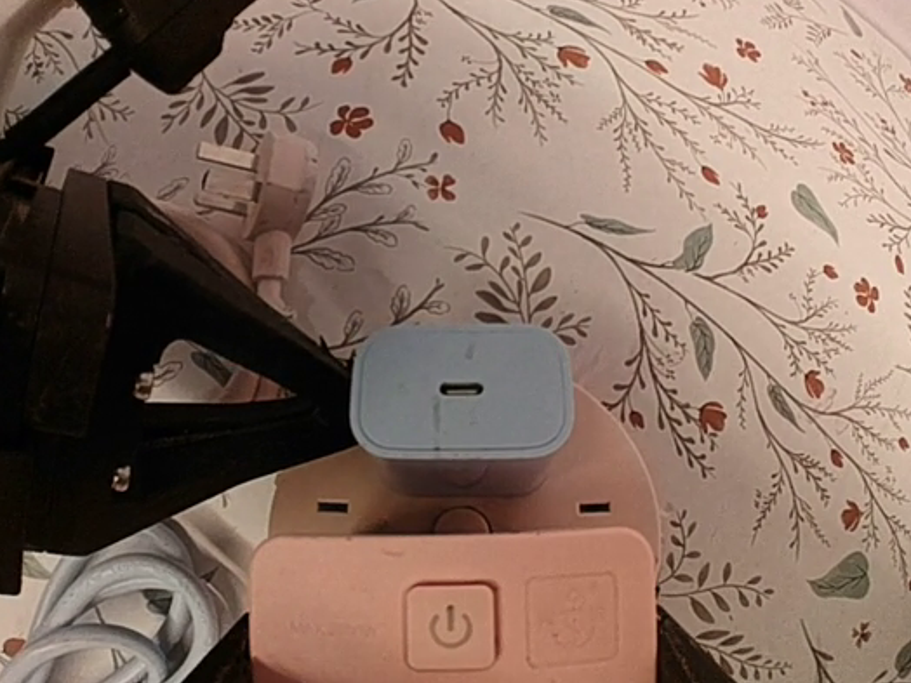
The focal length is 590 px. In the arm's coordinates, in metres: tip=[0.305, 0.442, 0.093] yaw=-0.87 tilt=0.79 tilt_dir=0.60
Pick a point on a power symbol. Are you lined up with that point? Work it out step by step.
Power symbol: pixel (454, 636)
Where the gripper would land if lowered vertically: (455, 641)
Gap right in the picture ≈ -0.002 m
Gap up in the picture ≈ 0.004 m
Picture right, in the arm's axes = (cos(yaw), sin(yaw)) = (cos(-0.87), sin(-0.87)) = (0.645, -0.764)
Picture up, in the arm's axes = (-sin(yaw), cos(yaw)) = (0.764, 0.645)
Move = gap right * picture right + gap up * picture up = -0.002 * (0.645, -0.764) + 0.004 * (0.764, 0.645) = (0.002, 0.004) m
Goal = tip + move = (0.305, 0.442) + (0.002, 0.004) = (0.307, 0.446) m
Distance to move = sqrt(0.002^2 + 0.004^2) = 0.004 m
Lined up (within 0.02 m)? 0.004 < 0.02, so yes
